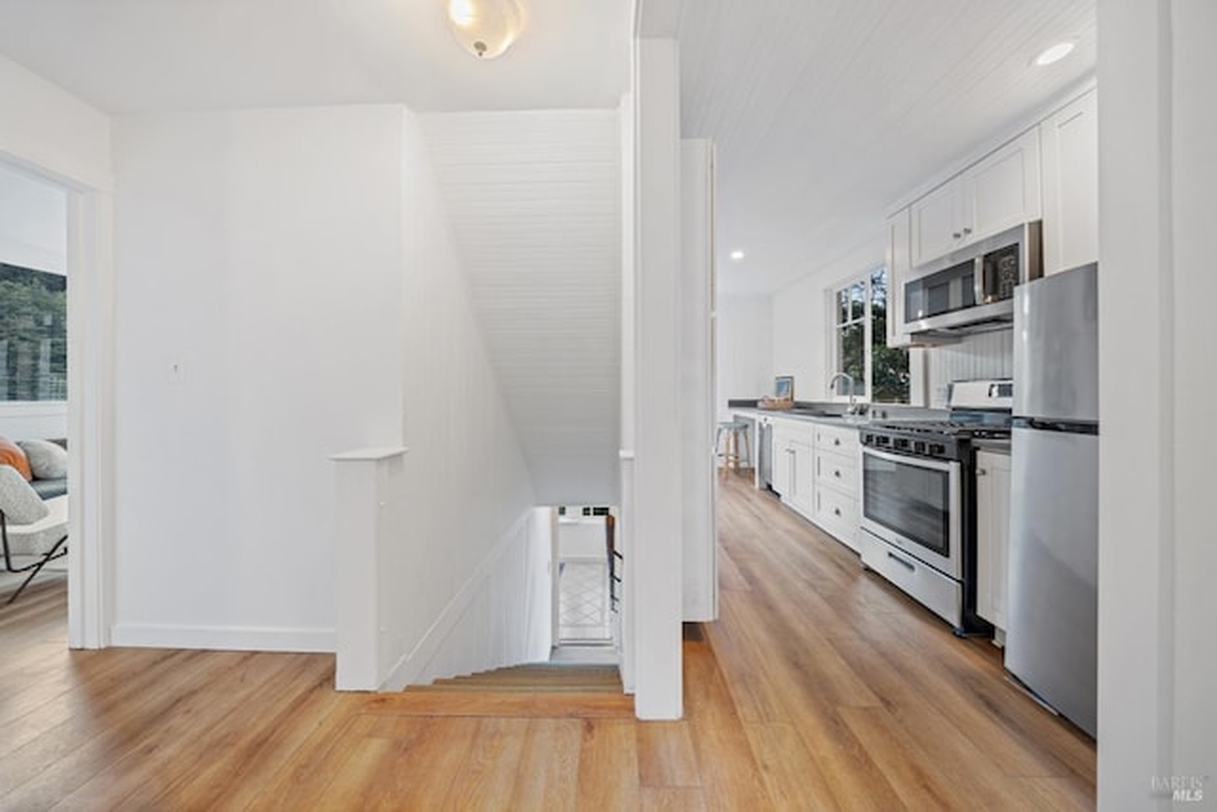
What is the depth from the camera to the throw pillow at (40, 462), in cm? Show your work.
Edge pixels: (17, 442), (66, 477)
Real span across the view ≈ 43.3 cm
Apparent span = √((66 - 17)² + (477 - 442)²) = 60 px
Focal length ≈ 510 px
Depth = focal length · real span / apparent span = 510 · 43.3 / 60 = 368.1 cm
